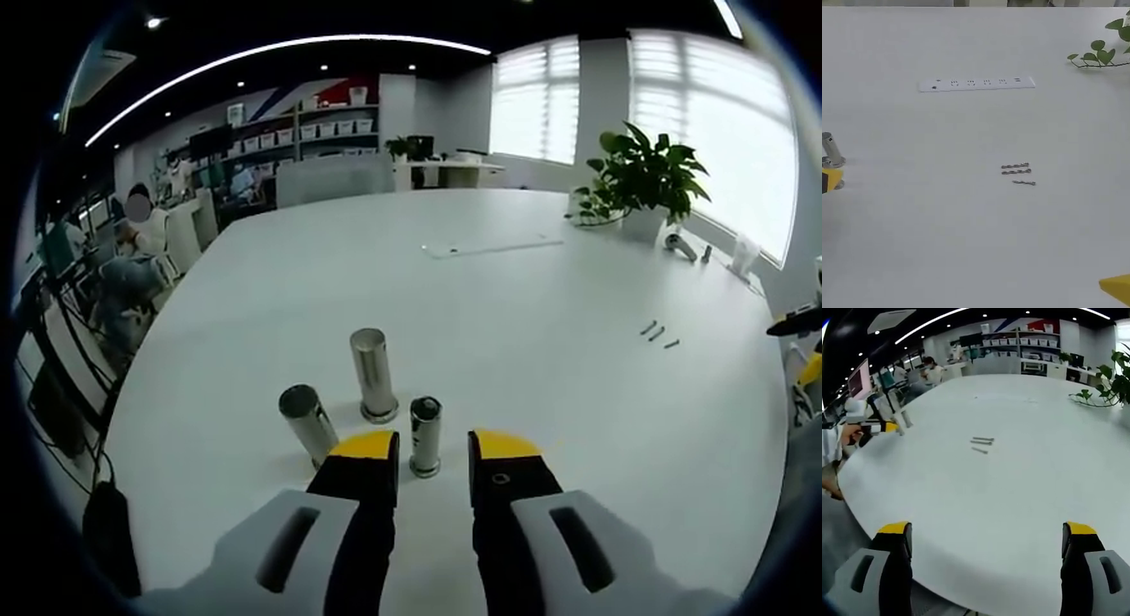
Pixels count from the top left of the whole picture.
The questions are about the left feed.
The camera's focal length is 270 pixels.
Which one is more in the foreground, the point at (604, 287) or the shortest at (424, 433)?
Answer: The shortest at (424, 433).
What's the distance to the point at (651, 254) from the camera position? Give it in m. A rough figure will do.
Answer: Approx. 0.51 m.
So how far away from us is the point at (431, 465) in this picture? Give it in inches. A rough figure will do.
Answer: Approx. 5 in.
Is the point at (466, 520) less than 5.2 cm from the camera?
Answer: No.
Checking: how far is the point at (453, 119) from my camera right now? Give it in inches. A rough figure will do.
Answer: Approx. 159 in.
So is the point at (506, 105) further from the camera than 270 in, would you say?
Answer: No.
